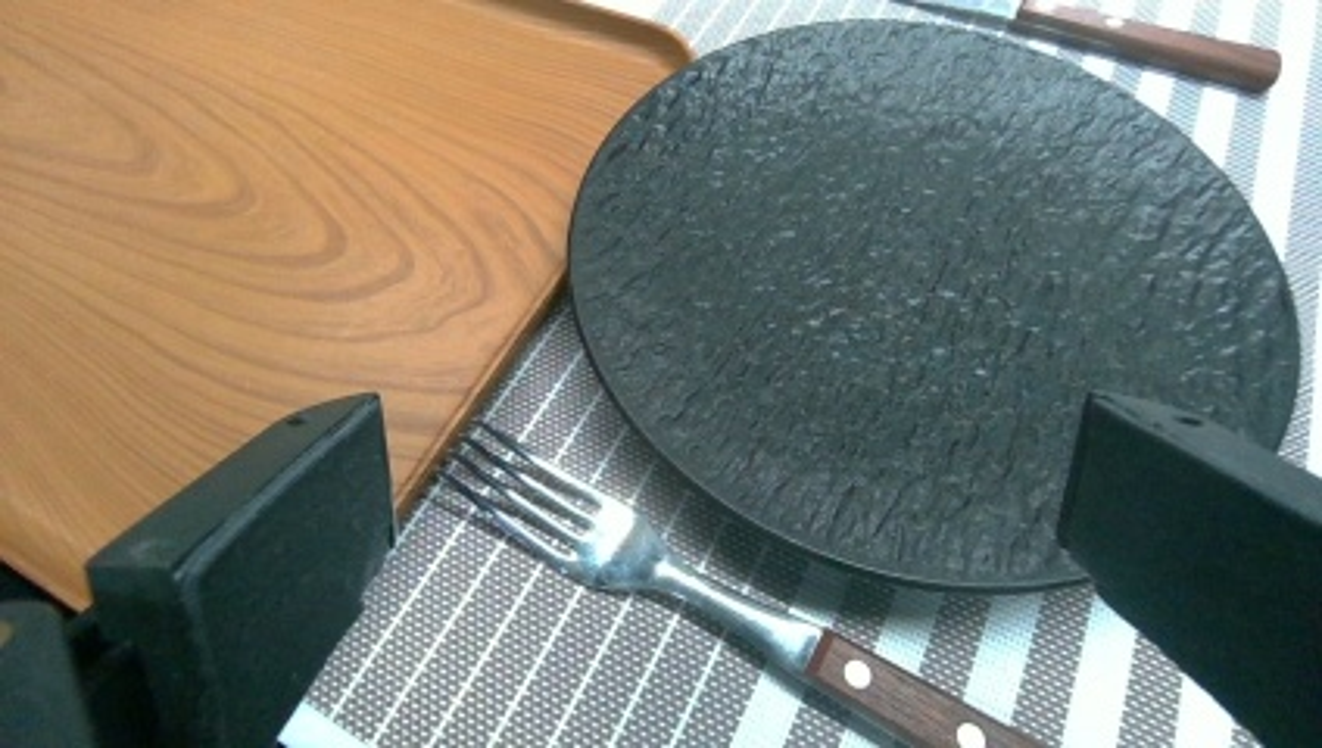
| measured distance the knife at <1152, 38> to the fork at <703, 593> | 280 millimeters |
| far object the fork at <703, 593> vs the dark textured plate at <936, 282> | the dark textured plate |
| depth to the knife at <1152, 38> | 266 millimeters |
